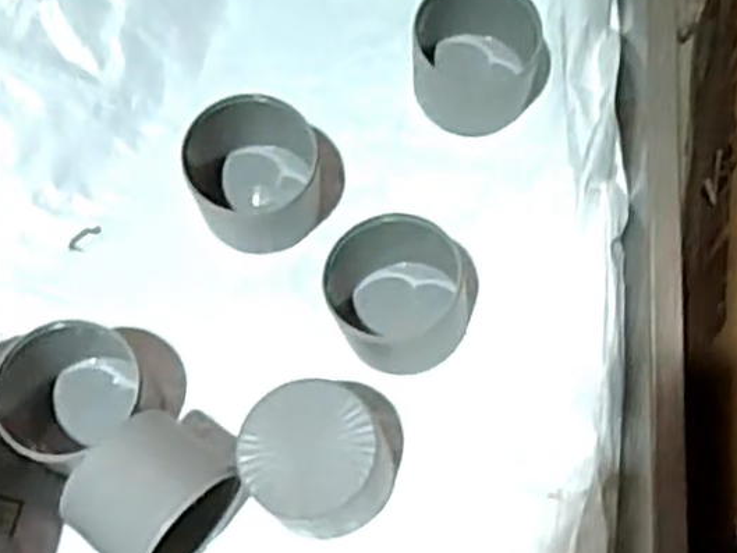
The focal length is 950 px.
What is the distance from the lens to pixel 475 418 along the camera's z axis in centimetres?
76.5

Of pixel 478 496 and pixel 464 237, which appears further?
pixel 464 237

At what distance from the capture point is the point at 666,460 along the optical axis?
0.553m

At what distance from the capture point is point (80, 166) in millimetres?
861

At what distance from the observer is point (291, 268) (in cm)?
82.1

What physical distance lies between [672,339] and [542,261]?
24.5 cm

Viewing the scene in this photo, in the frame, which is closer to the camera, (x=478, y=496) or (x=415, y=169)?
(x=478, y=496)

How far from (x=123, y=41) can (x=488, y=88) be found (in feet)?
1.075

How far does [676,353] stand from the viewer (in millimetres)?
577

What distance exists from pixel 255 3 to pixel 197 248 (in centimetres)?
24.4

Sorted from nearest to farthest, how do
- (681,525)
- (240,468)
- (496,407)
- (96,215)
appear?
(681,525) → (240,468) → (496,407) → (96,215)

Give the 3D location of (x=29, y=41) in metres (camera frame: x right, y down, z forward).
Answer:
(-0.290, -0.201, 0.863)

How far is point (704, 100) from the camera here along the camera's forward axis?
0.850m

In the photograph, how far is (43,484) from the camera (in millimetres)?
755

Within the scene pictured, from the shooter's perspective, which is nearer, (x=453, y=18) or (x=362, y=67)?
(x=453, y=18)

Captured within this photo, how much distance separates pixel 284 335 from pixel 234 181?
15.0 centimetres

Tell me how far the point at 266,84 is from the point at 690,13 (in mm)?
428

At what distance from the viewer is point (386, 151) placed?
0.860 meters

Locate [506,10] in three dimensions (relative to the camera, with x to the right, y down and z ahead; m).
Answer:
(0.116, -0.218, 0.801)

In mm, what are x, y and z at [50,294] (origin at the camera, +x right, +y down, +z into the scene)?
(-267, 17, 828)

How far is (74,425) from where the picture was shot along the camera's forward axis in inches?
30.77

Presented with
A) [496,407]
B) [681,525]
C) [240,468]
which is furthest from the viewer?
[496,407]

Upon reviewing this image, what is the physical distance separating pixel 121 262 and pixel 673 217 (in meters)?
0.470
